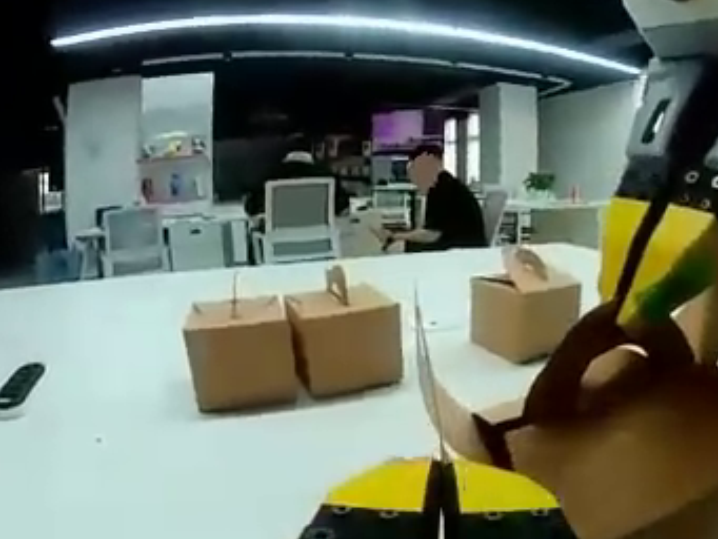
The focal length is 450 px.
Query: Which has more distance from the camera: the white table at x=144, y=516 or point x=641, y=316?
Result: white table at x=144, y=516
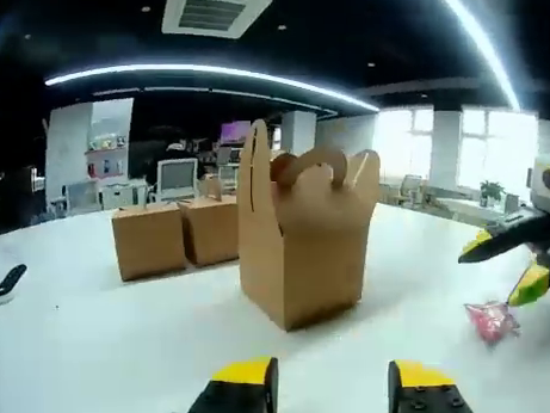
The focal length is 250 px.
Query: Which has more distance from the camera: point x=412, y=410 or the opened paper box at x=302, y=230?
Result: opened paper box at x=302, y=230
